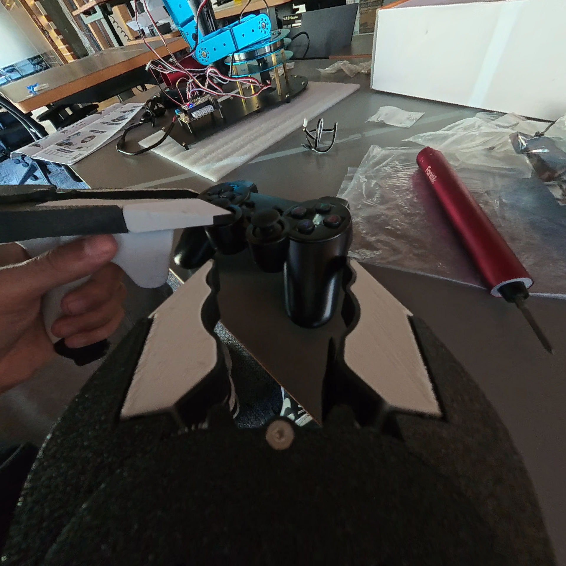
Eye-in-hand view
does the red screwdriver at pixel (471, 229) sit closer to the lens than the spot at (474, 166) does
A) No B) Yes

B) Yes

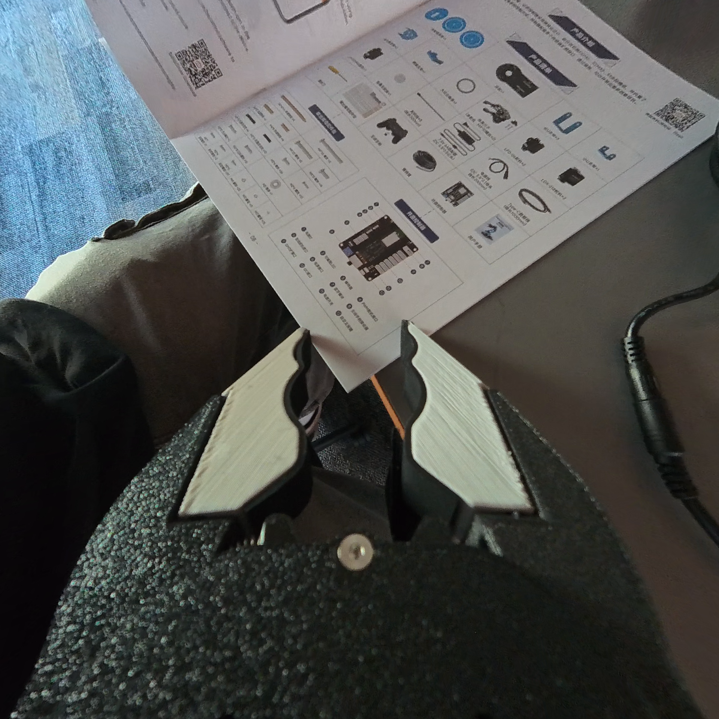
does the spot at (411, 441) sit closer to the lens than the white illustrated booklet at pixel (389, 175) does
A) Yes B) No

A) Yes

